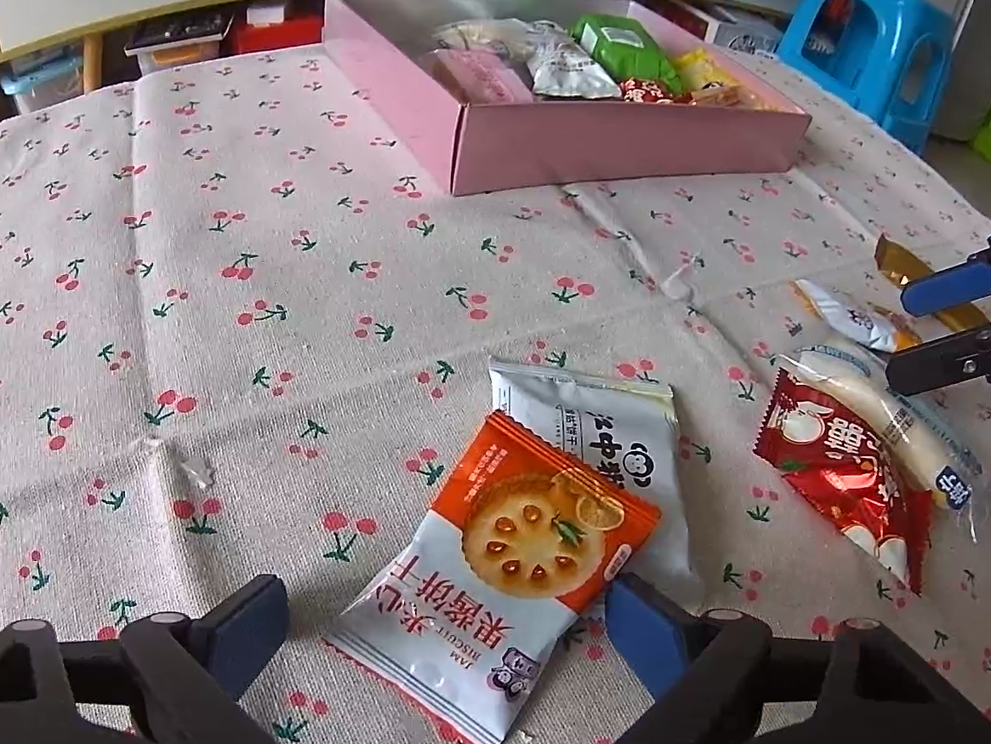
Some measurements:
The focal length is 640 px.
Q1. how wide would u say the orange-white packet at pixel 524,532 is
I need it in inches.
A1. 1.7 in.

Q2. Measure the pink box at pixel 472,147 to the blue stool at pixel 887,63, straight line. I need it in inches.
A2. 51.6 in.

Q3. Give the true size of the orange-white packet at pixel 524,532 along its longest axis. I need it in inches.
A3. 2.8 in.

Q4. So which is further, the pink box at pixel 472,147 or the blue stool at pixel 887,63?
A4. The blue stool.

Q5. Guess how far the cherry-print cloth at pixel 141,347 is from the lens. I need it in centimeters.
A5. 20.2 cm.

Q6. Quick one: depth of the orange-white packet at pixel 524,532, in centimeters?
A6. 14.7 cm.

